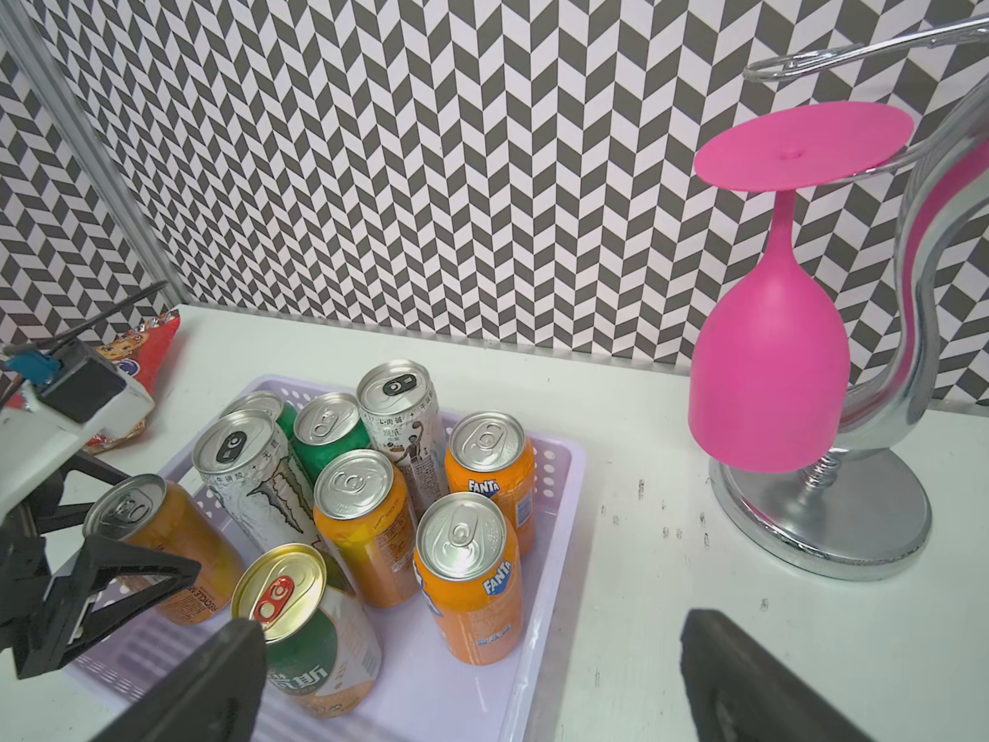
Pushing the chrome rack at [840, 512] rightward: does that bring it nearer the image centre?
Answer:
No
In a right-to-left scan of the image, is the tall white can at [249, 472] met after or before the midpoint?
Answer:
After
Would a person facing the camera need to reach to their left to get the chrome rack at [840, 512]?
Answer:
Yes
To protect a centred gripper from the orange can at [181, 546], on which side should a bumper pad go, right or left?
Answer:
Left
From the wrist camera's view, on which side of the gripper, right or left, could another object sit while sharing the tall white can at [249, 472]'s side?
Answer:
Left
